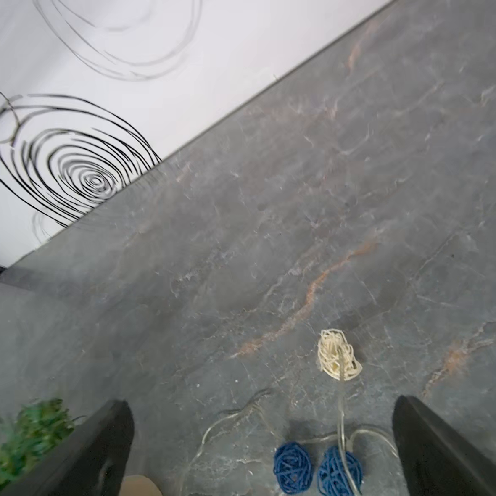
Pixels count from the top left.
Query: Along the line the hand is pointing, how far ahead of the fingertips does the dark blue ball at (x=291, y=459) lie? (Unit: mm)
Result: Something like 54 millimetres.
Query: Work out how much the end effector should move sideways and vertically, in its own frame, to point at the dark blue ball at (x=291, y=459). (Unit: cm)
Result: The gripper should go 1.9 centimetres right and 12.2 centimetres down.
